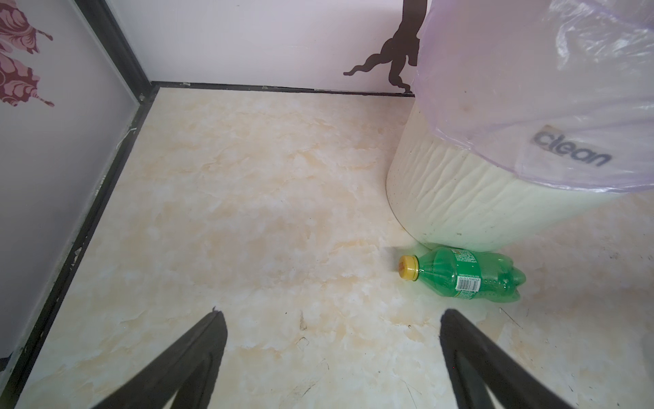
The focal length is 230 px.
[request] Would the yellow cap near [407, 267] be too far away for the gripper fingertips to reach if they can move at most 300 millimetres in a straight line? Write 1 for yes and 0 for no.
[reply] 0
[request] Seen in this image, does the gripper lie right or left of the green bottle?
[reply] left
